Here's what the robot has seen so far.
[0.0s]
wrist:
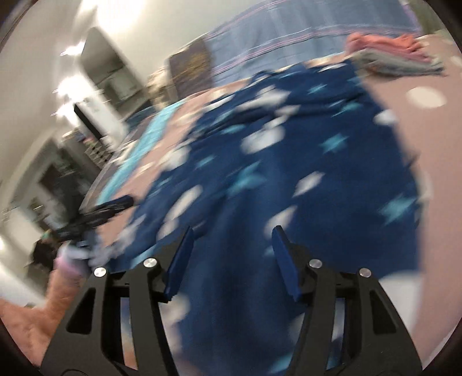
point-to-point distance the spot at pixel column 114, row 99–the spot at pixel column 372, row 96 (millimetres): 4428
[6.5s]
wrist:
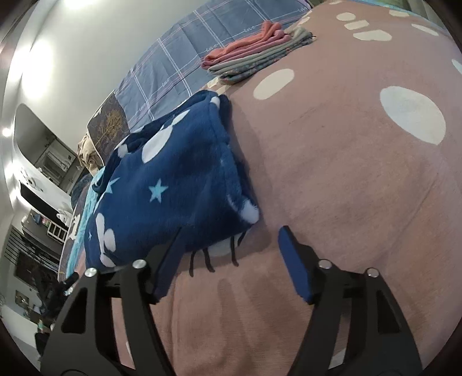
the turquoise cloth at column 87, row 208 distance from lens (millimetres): 731
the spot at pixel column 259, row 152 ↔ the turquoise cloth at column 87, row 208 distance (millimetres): 1010
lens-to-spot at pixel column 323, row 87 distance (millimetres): 147
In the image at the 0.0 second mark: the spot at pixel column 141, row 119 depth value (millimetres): 1241
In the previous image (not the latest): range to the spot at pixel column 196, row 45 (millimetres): 1062
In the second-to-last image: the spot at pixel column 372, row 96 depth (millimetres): 178
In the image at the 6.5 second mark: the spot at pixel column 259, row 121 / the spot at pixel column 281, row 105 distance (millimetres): 31
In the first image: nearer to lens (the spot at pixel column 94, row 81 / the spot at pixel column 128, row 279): spot at pixel column 128, row 279
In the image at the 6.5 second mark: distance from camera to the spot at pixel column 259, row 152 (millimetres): 162
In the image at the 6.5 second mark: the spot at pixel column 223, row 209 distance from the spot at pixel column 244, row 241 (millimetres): 32
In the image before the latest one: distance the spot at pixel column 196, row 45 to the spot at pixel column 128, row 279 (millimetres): 1530
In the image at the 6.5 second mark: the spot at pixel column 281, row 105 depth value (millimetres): 179
